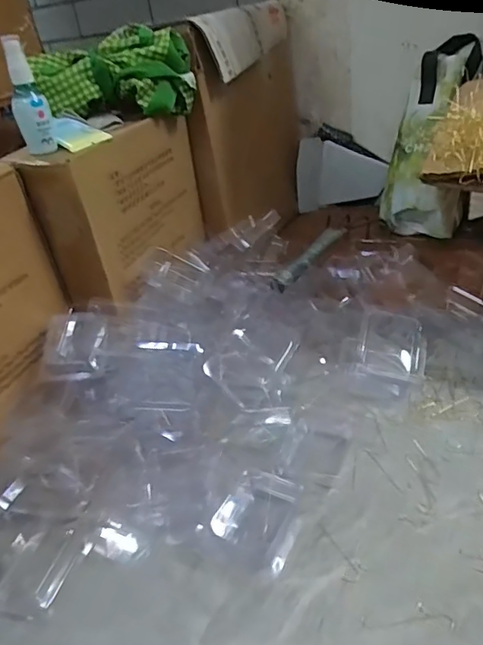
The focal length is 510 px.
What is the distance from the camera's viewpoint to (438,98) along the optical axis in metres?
0.844

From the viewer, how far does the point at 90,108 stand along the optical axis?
27.65 inches

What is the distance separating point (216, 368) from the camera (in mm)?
574

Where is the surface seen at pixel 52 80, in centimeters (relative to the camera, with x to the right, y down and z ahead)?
(-24.8, -31.6, 67.1)

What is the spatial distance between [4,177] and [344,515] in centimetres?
49.1

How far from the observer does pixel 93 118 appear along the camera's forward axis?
0.709 meters

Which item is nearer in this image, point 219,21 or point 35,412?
point 35,412

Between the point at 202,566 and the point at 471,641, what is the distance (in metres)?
0.208

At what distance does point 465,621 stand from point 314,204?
0.854 meters

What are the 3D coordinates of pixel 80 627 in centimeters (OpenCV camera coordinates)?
(-12.7, 23.9, 40.3)

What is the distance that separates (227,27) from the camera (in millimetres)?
782

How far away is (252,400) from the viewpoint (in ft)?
1.892

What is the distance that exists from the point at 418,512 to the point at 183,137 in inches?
23.86

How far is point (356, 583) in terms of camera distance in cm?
40.1

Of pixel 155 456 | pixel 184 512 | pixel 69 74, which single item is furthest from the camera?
pixel 69 74

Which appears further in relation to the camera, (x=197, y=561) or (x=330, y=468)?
(x=330, y=468)

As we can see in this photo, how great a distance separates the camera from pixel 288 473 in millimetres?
493

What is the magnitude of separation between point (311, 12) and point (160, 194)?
507 millimetres

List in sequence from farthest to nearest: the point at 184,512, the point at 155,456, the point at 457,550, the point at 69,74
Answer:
the point at 69,74 → the point at 155,456 → the point at 184,512 → the point at 457,550

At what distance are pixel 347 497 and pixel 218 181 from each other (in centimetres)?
54.4

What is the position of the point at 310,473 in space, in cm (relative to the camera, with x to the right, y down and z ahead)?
(6.6, 14.6, 49.4)

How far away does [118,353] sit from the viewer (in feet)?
2.069

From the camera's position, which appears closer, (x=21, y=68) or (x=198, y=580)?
(x=198, y=580)
